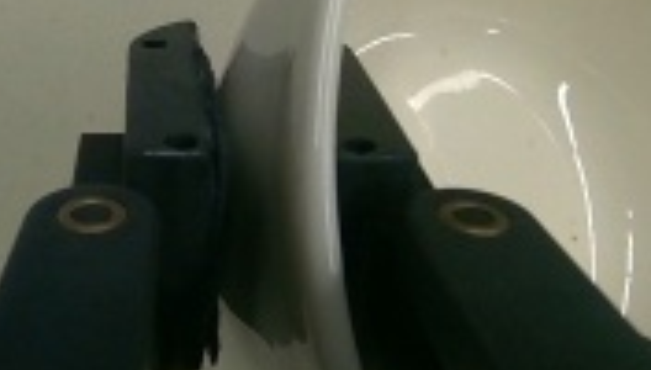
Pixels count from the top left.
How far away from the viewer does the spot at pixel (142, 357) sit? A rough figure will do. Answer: 59 mm
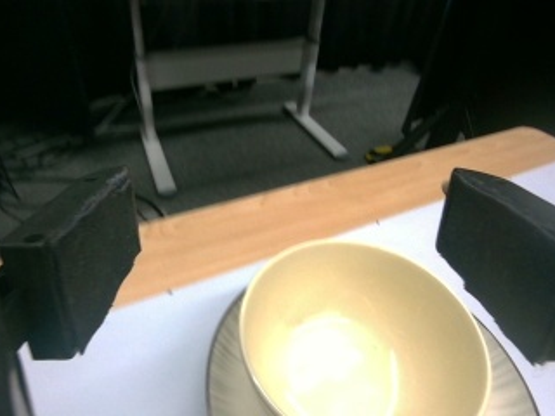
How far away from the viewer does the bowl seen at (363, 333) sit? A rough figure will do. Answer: 256 mm
